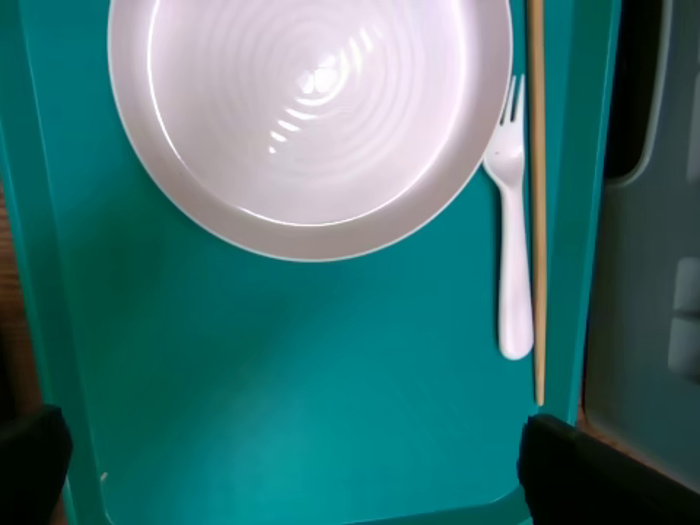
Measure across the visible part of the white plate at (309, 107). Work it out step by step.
True size ≈ 17.6 cm
Edge pixels: (126, 130), (492, 130)
Size in pixels = 492 − 126 = 366 px
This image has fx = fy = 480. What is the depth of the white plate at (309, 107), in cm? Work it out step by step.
Distance = focal length × true size ÷ size in pixels = 480 × 17.6 ÷ 366 = 23.1 cm
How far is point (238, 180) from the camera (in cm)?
24.0
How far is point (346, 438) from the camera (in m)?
0.289
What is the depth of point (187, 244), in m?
0.250
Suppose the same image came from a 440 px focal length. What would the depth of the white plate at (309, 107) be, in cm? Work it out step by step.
Distance = focal length × true size ÷ size in pixels = 440 × 17.6 ÷ 366 = 21.2 cm
